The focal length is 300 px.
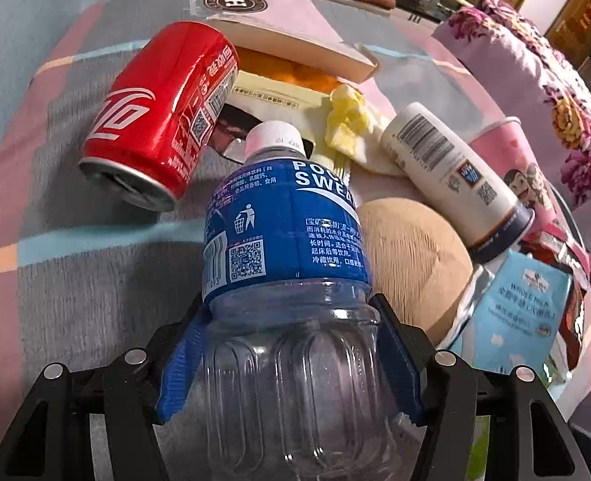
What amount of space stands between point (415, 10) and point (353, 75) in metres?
1.55

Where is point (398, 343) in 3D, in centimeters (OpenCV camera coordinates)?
(3.3, 3.3, 8.6)

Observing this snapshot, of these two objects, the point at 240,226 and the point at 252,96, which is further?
the point at 252,96

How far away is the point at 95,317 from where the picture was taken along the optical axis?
0.11m

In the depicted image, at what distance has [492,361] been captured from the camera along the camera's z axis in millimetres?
106

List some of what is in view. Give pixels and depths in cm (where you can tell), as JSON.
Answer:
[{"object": "white bottle", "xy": [456, 175], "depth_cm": 15.7}, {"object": "flowered bed", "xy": [587, 115]}, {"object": "flat box", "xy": [291, 37], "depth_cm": 17.4}, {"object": "red can", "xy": [162, 109], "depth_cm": 10.9}, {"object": "blue-labelled plastic bottle", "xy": [288, 250], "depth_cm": 8.8}]

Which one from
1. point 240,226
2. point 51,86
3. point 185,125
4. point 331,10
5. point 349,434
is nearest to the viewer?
point 349,434

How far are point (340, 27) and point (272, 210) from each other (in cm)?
34.2

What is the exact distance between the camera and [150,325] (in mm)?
121

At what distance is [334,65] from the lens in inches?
7.68

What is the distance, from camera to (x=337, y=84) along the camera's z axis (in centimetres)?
19.7

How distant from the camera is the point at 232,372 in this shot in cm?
8.1

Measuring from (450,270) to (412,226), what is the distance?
0.100 ft

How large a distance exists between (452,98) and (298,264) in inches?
13.10

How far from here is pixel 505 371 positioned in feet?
0.33

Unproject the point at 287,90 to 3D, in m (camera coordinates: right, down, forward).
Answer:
(-0.005, -0.098, 0.177)

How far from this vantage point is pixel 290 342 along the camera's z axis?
8.1cm

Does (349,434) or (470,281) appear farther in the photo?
(470,281)
